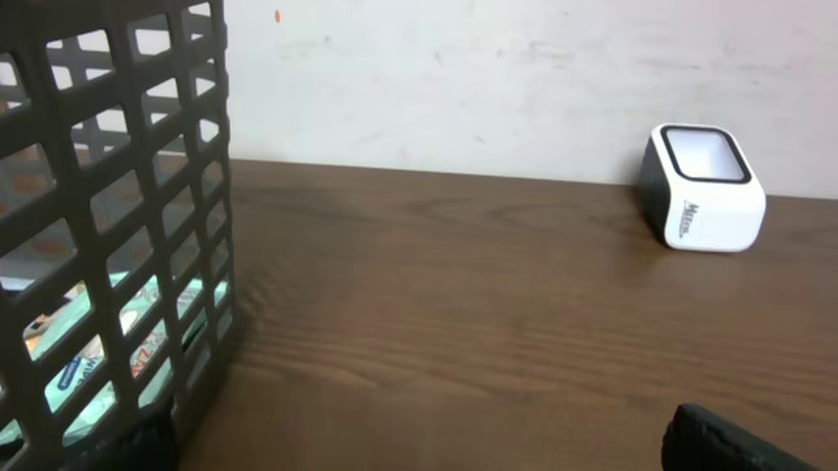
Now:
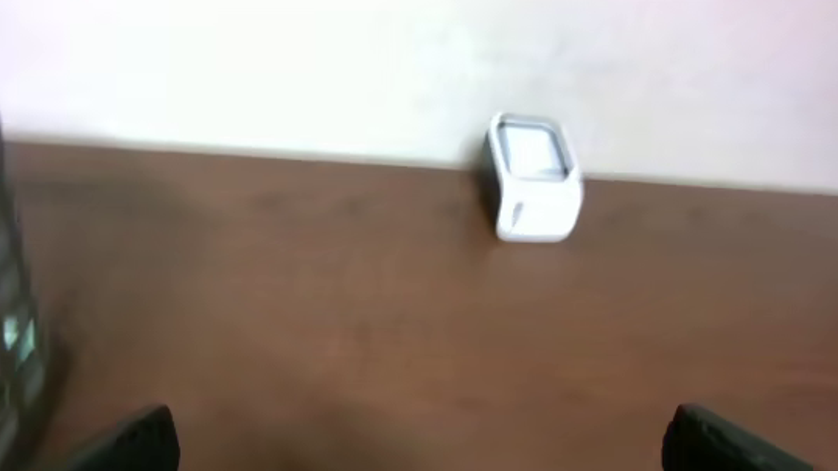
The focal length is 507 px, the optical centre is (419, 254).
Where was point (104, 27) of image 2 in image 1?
[291, 58]
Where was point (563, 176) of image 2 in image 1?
[743, 178]
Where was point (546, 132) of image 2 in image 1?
[719, 135]
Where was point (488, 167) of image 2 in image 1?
[650, 177]
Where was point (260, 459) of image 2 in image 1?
[419, 431]
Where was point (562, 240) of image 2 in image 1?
[742, 249]
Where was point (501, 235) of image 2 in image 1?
[669, 242]
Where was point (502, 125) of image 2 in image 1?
[668, 129]
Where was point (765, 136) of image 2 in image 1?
out of view
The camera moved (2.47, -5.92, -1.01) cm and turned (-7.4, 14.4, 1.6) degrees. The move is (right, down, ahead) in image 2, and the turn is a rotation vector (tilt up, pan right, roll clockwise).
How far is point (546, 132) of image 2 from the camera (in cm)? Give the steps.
In image 1: (719, 135)
Lens distortion: small
With the camera's turn undone = (719, 135) rotated by (7.4, -14.4, -1.6) degrees = (570, 74)
Shift in y = 74 - 132 = -58 px
Pixels from centre = 74 - 254 = -180 px
Depth = (focal length × move down - pixels from centre × move ahead) / shift = (507 × (-5.92) - (-180) × (-1.01)) / (-58) = (-3001.44 - 181.8) / (-58) = -3183.24 / (-58) = 54.9 cm
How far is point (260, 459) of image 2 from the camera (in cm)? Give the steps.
In image 1: (419, 431)
Lens distortion: small
With the camera's turn undone = (419, 431) rotated by (7.4, -14.4, -1.6) degrees = (295, 366)
Shift in y = 366 - 459 = -93 px
Pixels from centre = 366 - 254 = 112 px
Depth = (focal length × move down - pixels from centre × move ahead) / shift = (507 × (-5.92) - 112 × (-1.01)) / (-93) = (-3001.44 - (-113.12)) / (-93) = -2888.32 / (-93) = 31.1 cm
